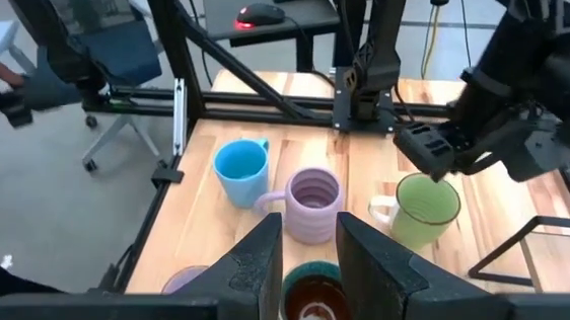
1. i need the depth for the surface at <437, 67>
2.214 meters, roughly.
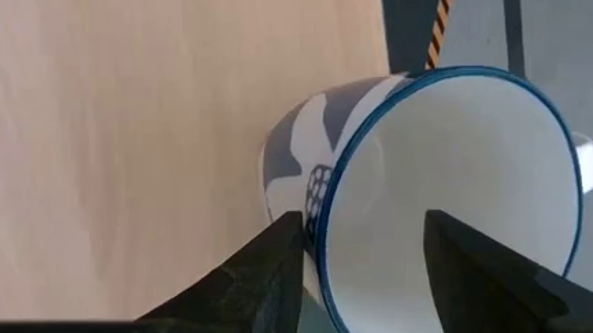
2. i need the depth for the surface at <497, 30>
1.405 meters, roughly.
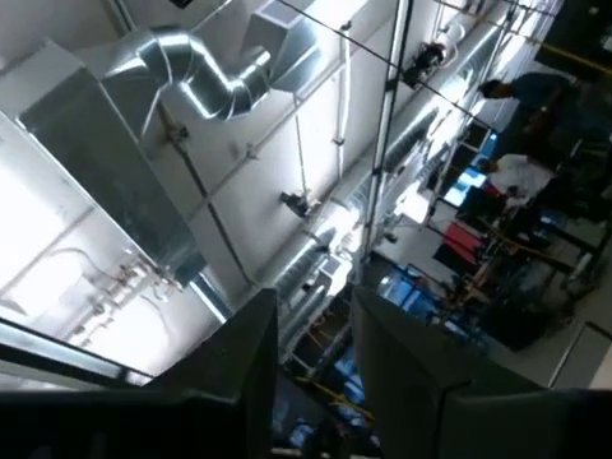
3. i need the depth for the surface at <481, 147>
3.620 meters, roughly.
